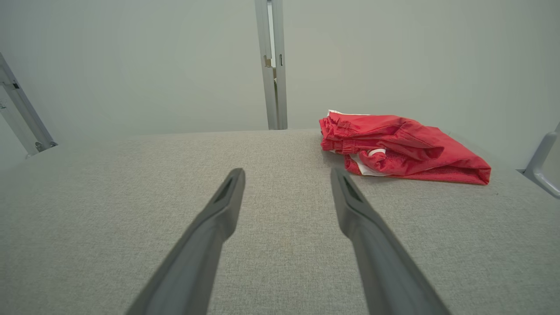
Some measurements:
Planning a pinch grasp: is the garment at (407, 144) narrower than the 6 centimetres finger gap? Return a boolean.

False

Let me know the depth of the garment at (407, 144). In cm, please.

Roughly 29.5 centimetres from the viewpoint.

camera to the post at (281, 87) distance pls
In cm, please.

It's 75.9 centimetres away.

What is the true length of the garment at (407, 144), not its size in pixels, in cm?

Around 21.8 centimetres long.

